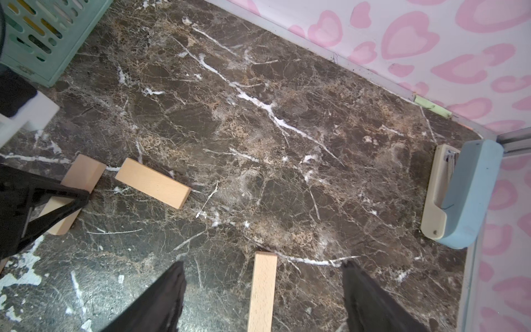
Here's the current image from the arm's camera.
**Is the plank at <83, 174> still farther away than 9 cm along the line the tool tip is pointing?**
yep

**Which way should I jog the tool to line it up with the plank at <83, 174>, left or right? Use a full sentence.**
Relative to the gripper, the plank at <83, 174> is on the left.

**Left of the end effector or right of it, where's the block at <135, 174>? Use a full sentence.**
Measured against the claw, the block at <135, 174> lies left.

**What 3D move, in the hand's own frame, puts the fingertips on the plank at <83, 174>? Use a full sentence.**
In the end effector's own frame, reaching the plank at <83, 174> takes a move of 22.5 cm to the left, 2.4 cm down and 13.8 cm forward.

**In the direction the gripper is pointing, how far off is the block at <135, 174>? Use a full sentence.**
The forward offset of the block at <135, 174> from the gripper's fingertips along the tool axis is 14.8 cm.

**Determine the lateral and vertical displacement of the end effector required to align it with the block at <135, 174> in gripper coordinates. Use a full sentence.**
To line the gripper up with the block at <135, 174> in its own frame, it should move 16.8 cm to the left and 2.9 cm down.

